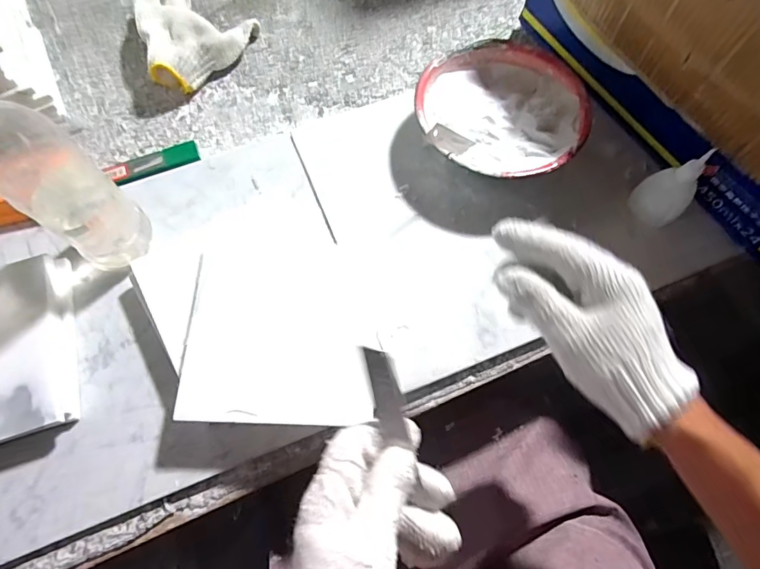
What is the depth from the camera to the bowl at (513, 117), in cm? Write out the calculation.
Edge pixels: (413, 108), (590, 108)
True span parallel to the image plane ~ 18.4 cm
Apparent span = 590 - 413 = 177 px
Focal length ~ 460 px
Depth = focal length * true span / apparent span = 460 * 18.4 / 177 = 47.8 cm
